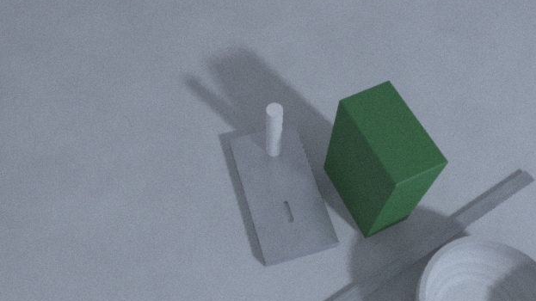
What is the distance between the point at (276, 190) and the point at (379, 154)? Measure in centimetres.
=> approximately 11.4 cm
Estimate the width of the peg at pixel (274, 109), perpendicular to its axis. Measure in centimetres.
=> approximately 1.3 cm
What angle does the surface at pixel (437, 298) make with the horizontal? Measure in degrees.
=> approximately 34°
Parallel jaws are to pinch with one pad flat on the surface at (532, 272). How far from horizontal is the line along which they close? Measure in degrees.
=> approximately 11°
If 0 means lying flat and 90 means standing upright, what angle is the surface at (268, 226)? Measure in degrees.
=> approximately 0°
